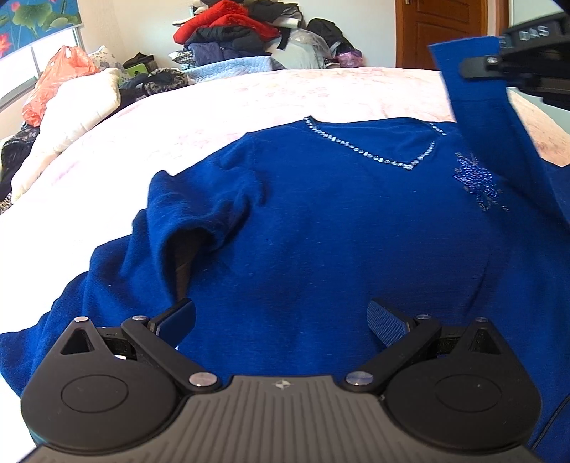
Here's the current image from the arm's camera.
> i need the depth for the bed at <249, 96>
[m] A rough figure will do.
0.48 meters
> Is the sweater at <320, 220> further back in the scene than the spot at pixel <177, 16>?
no
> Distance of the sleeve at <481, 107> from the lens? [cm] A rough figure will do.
14 centimeters
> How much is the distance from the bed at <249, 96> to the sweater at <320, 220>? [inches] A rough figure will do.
15 inches
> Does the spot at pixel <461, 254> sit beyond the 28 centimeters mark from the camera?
no
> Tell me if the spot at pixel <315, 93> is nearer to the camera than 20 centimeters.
no
